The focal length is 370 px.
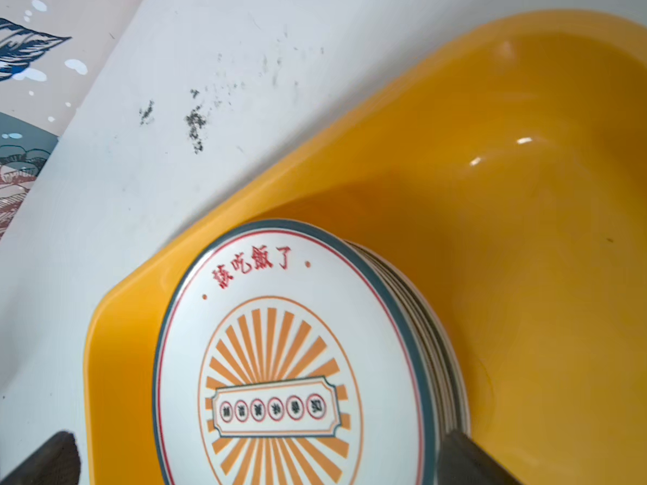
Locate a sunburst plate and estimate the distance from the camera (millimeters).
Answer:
[292,399], 192 millimeters

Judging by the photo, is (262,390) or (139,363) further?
(139,363)

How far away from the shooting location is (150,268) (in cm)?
23.8

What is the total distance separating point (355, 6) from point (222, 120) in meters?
0.137

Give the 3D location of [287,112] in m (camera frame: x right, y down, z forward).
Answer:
(-0.030, -0.096, 0.288)

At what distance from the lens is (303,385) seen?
0.623 feet

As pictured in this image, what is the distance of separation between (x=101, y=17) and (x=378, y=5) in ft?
1.241

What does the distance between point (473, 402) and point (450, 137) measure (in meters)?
0.126

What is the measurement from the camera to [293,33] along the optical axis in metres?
0.295

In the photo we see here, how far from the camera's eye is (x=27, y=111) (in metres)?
0.454

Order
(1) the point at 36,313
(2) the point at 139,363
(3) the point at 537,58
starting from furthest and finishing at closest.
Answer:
(1) the point at 36,313
(2) the point at 139,363
(3) the point at 537,58

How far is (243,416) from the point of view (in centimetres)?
20.5

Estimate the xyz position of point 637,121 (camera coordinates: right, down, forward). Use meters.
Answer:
(0.109, -0.041, 0.152)

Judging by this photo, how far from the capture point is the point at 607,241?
18.8cm

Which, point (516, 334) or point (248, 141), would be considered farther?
point (248, 141)

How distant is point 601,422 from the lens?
18.1 cm

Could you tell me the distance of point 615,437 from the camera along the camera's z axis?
7.00 inches

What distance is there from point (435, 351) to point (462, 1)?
0.631 feet
